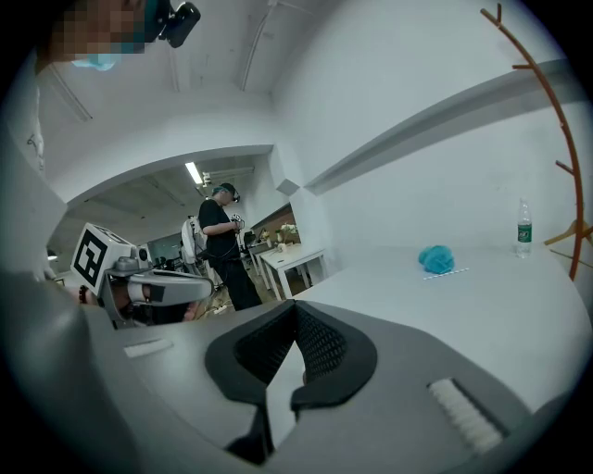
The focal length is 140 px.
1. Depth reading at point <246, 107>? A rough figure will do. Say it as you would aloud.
one hundred thirty-eight centimetres
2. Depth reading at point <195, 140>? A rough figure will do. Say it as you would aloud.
one hundred fourteen centimetres
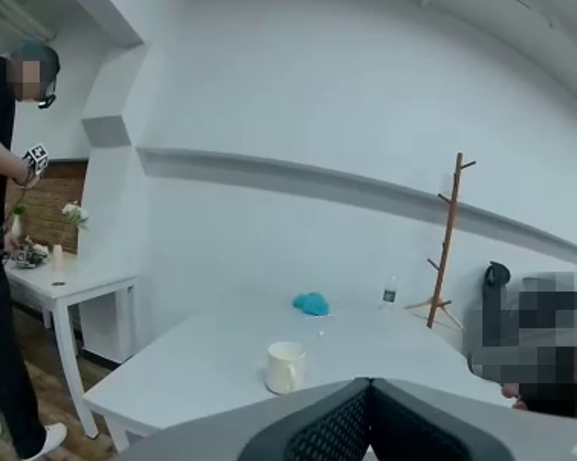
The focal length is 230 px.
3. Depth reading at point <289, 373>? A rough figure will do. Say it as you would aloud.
forty-one centimetres
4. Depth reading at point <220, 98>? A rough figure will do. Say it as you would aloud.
one hundred thirty-three centimetres
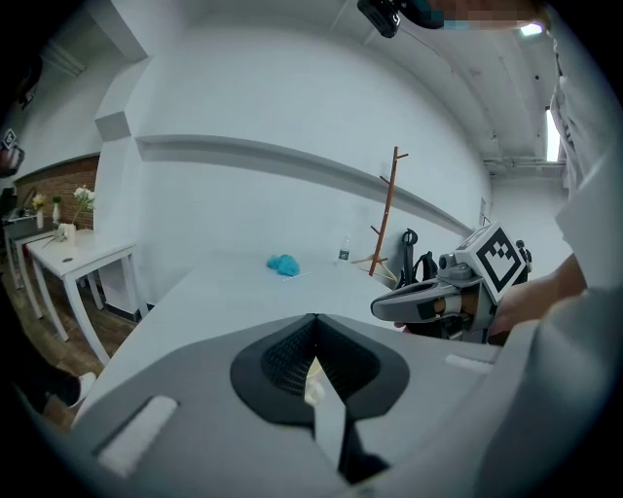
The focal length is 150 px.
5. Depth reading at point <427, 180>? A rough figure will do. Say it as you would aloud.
one hundred twenty centimetres
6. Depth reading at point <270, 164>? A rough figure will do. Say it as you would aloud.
ninety-one centimetres
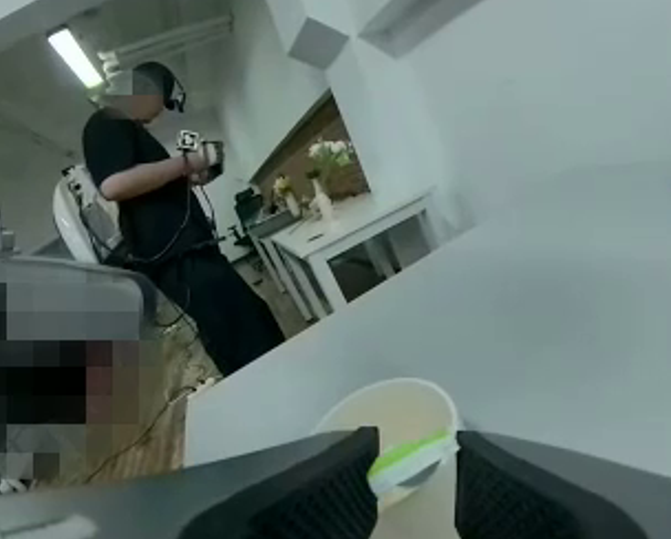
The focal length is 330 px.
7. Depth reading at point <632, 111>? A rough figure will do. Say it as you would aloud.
fifty-six centimetres
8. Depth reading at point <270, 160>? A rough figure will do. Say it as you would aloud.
three hundred seventy-six centimetres
